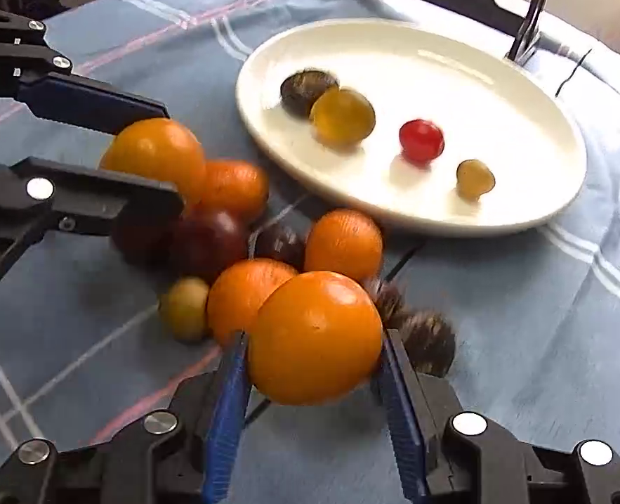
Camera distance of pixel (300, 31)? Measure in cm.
about 33.2 centimetres
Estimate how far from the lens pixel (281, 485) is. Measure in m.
about 0.155 metres
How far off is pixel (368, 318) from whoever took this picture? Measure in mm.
about 111 millimetres
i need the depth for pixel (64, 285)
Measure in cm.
about 20.2 centimetres
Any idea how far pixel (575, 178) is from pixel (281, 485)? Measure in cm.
about 24.7 centimetres
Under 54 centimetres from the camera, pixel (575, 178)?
yes
